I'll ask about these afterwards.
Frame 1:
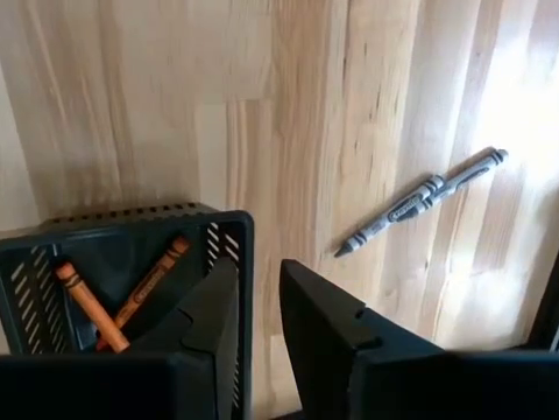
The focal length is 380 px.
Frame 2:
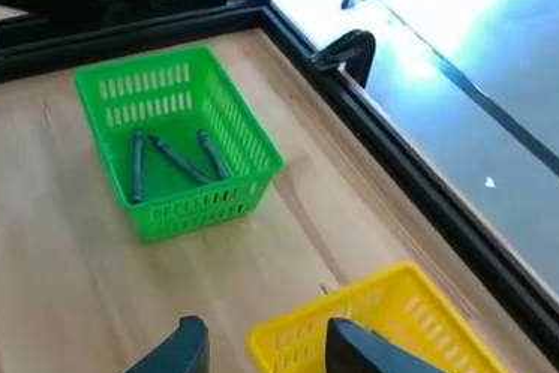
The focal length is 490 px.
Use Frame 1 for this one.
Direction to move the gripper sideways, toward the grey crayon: right.
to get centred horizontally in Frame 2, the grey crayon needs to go right.
